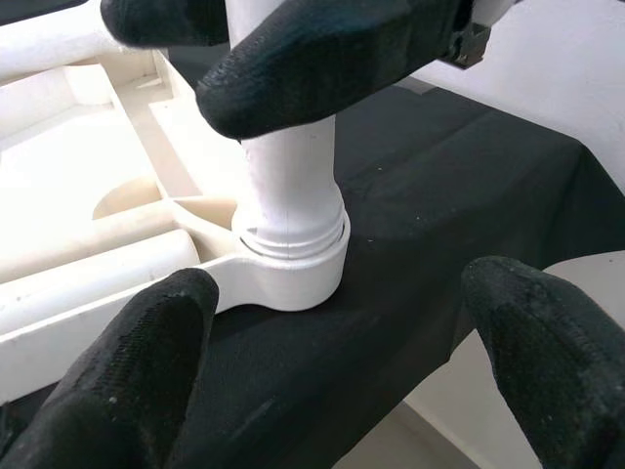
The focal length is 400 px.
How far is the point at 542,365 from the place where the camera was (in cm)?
7.1

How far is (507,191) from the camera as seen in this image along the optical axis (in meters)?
0.290

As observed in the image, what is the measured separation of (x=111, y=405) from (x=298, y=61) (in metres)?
0.058

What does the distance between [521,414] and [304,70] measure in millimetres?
73

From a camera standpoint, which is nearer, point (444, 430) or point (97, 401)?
point (97, 401)

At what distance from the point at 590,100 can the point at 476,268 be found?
34.0cm

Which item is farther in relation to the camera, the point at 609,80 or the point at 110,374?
the point at 609,80

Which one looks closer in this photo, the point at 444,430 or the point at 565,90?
the point at 565,90

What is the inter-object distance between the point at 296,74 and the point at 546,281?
0.196 feet

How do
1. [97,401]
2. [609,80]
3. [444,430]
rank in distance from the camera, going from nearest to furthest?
[97,401]
[609,80]
[444,430]

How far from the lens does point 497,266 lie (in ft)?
0.304

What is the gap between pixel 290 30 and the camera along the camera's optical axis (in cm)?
6.2

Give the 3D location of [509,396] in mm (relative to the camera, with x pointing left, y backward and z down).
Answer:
(-39, -80, 33)

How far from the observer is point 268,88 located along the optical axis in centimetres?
6.2

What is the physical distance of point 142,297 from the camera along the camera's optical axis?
0.087m

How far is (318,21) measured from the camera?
0.205ft

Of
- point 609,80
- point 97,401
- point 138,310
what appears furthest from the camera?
point 609,80

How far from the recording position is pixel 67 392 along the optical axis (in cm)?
6.0

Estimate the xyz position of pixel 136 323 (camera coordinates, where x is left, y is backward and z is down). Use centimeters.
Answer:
(3.2, -7.1, 1.6)

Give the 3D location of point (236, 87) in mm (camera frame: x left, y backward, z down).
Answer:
(12, -61, -23)

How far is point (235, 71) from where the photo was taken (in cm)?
6.1

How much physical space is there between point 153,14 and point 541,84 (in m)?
0.372

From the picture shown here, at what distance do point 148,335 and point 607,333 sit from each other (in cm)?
7.5
